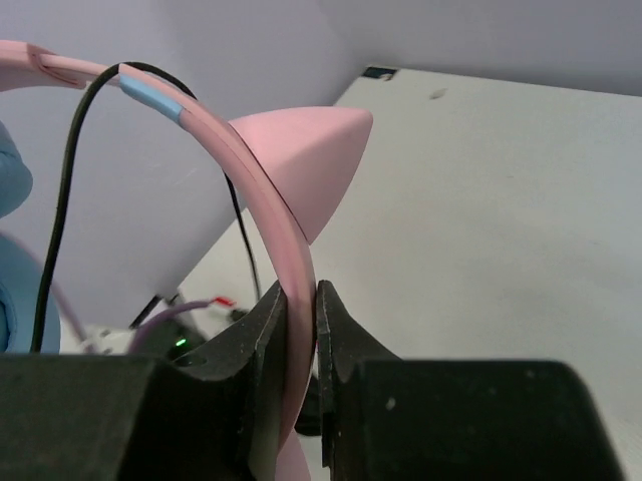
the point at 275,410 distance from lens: 10.1 centimetres
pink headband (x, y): 263,230
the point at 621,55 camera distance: 49.0 centimetres
